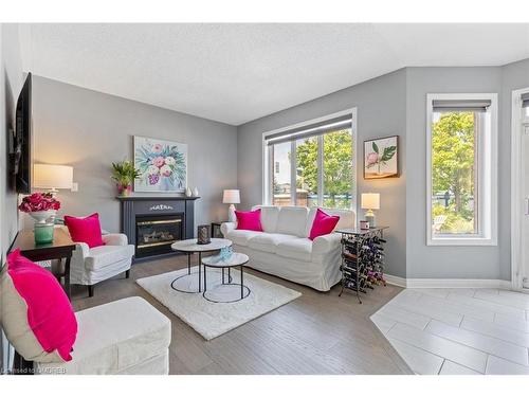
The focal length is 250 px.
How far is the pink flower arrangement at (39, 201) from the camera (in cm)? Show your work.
Edges: (18, 206), (60, 203)
Physical span ≈ 31.1 cm
Span in the image = √((60 − 18)² + (206 − 203)²) = 42 px
Depth = focal length × physical span / span in the image = 250 × 31.1 / 42 = 185.1 cm
